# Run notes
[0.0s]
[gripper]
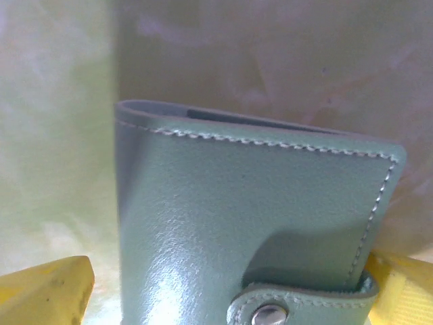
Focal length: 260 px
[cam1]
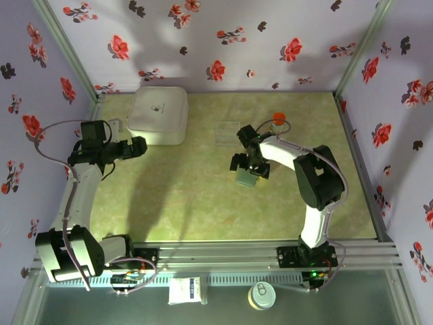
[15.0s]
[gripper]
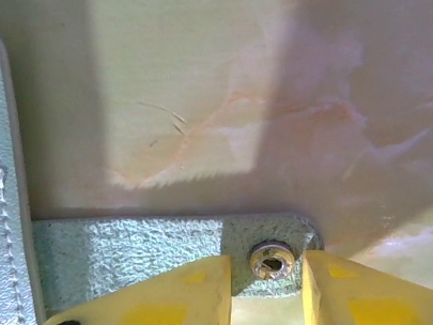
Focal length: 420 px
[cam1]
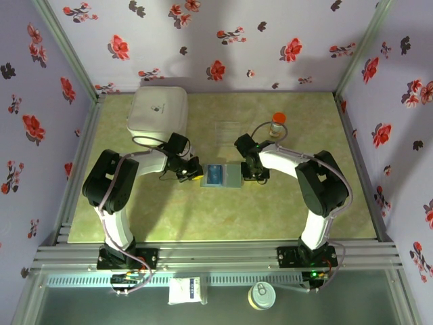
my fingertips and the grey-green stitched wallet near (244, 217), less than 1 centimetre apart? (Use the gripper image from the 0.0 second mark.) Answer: No
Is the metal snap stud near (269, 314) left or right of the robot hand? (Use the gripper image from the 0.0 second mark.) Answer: Right
